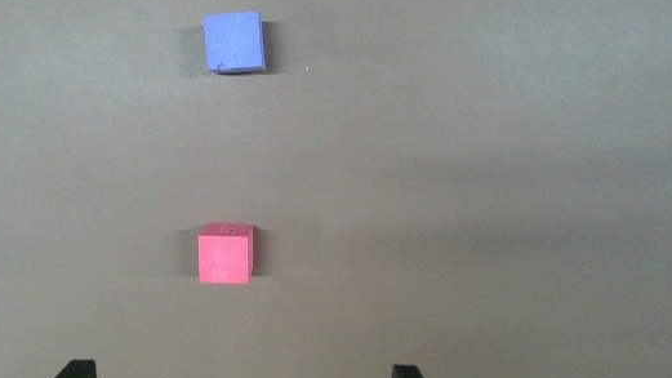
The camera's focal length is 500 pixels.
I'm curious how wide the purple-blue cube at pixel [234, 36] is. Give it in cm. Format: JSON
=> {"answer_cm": 6.3}
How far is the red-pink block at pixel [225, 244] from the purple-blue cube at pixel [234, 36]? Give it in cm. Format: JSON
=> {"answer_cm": 23.7}
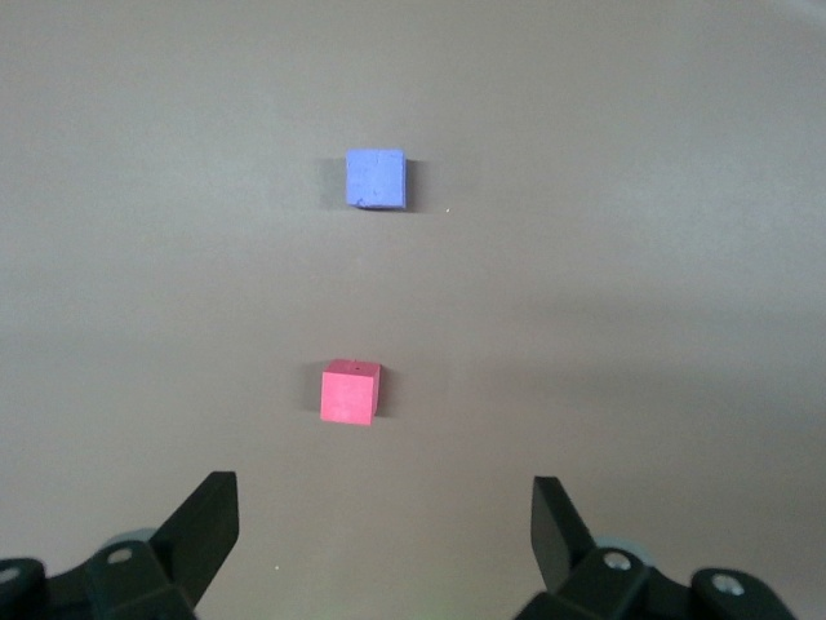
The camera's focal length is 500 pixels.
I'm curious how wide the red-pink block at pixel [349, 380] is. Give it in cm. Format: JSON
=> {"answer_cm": 6.5}
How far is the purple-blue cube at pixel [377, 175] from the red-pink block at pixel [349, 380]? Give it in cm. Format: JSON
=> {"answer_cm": 23.2}
